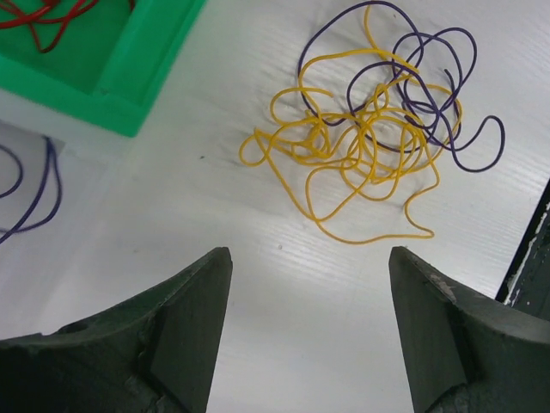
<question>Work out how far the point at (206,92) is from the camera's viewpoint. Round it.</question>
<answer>The depth at the point at (206,92) is 22 cm.</answer>
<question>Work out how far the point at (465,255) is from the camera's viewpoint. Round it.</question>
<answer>The depth at the point at (465,255) is 27 cm.</answer>
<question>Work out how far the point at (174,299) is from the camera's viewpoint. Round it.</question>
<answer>The depth at the point at (174,299) is 9 cm.</answer>
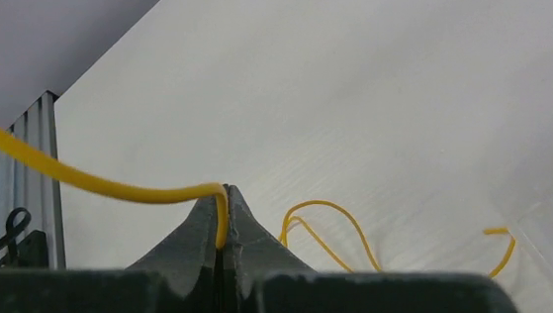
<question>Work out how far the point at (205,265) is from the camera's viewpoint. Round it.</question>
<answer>The depth at the point at (205,265) is 8 cm.</answer>
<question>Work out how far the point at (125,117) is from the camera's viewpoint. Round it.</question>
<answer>The depth at the point at (125,117) is 41 cm.</answer>
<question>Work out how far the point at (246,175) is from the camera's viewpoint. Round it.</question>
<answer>The depth at the point at (246,175) is 30 cm.</answer>
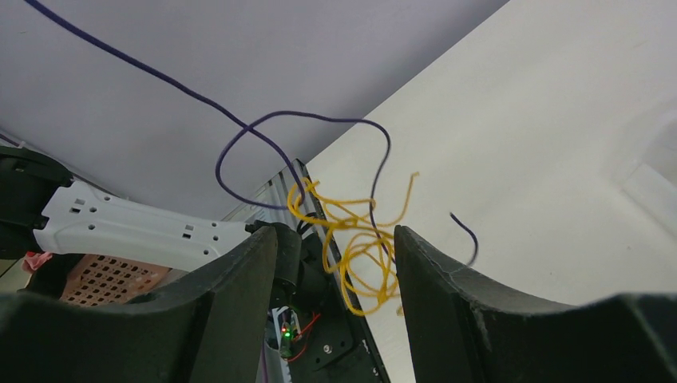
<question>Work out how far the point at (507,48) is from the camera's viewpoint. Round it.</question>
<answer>The depth at the point at (507,48) is 54 cm.</answer>
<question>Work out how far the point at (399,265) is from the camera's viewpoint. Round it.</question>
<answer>The depth at the point at (399,265) is 14 cm.</answer>
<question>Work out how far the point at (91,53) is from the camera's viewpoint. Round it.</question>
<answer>The depth at the point at (91,53) is 50 cm.</answer>
